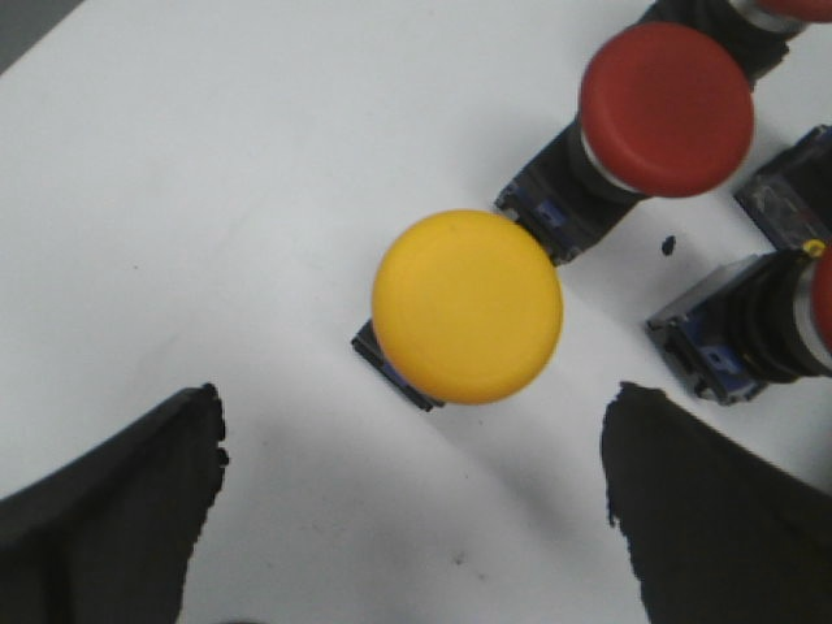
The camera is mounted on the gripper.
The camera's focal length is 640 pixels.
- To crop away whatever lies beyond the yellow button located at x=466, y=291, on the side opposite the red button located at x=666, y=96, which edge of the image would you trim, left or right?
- left
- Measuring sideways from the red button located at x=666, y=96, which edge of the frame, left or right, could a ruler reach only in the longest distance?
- left
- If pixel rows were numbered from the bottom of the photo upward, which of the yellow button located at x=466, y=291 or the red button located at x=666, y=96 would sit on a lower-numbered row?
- the yellow button
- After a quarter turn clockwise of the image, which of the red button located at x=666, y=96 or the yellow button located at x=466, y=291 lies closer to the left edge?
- the yellow button
